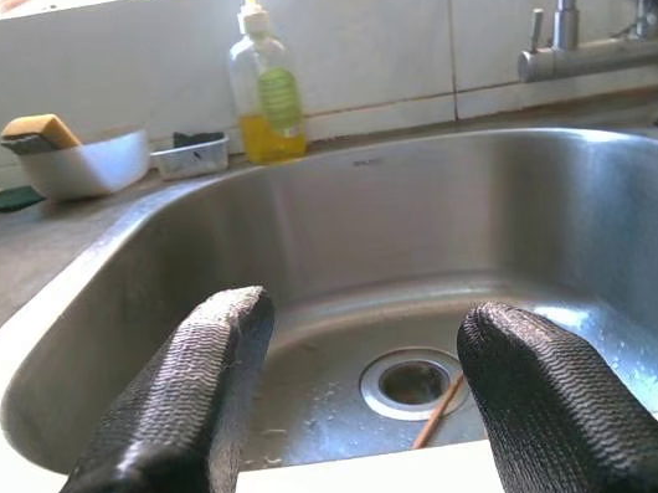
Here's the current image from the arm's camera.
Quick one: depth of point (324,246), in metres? 0.569
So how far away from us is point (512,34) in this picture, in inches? 22.2
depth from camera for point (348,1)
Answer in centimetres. 54.8
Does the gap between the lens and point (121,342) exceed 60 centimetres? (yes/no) no
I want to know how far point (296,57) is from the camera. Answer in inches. 22.2
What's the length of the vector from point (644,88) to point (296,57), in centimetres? 40.5
